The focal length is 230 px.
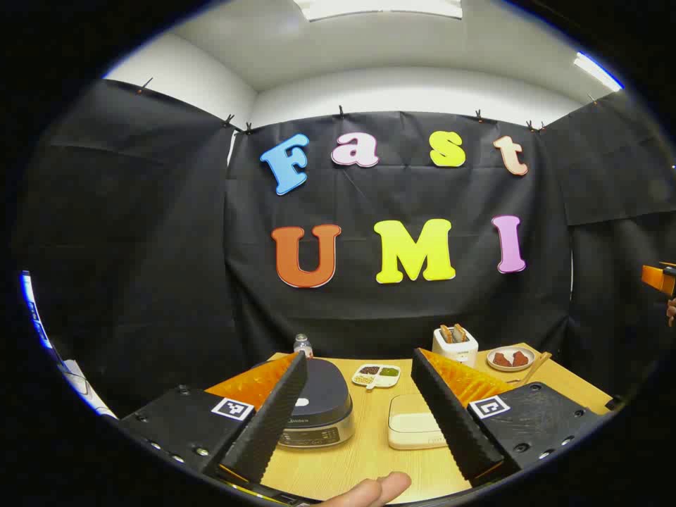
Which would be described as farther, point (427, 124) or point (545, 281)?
point (427, 124)

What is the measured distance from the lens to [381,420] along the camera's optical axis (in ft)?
1.378

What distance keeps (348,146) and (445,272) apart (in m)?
0.815

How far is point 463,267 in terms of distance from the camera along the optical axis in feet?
2.828

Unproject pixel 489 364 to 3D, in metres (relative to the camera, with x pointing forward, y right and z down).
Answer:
(0.596, 0.547, 0.477)

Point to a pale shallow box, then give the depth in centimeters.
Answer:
[414,421], 38.4 centimeters

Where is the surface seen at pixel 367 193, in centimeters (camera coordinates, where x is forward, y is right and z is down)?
(96.4, 12.6, -30.7)

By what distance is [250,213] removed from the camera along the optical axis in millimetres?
1005

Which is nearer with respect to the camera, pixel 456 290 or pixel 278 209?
pixel 456 290

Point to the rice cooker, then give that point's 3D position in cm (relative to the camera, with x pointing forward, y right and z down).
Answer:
(320, 405), at (29.3, -3.9, 28.6)

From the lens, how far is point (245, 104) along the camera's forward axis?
1159 mm

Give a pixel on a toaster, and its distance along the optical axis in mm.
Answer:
(455, 350), 526 mm

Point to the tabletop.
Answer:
[366, 465]

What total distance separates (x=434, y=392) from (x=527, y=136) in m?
1.568

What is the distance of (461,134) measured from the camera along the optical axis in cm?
90.7

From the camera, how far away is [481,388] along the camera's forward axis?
0.068 metres

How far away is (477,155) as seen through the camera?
885 mm

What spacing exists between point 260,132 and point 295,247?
2.642 feet

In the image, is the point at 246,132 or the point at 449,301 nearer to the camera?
the point at 449,301

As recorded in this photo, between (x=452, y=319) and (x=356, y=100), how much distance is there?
1.432 metres

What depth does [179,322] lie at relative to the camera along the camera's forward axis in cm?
71.5
